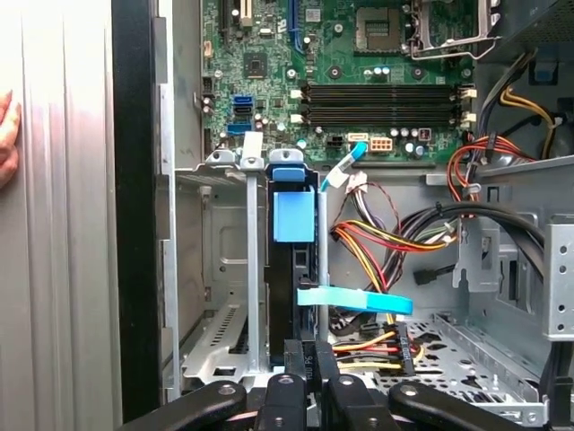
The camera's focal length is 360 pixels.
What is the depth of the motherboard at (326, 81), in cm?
32.1
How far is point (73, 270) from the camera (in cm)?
34.7
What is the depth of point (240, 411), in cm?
9.9
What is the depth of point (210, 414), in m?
0.092
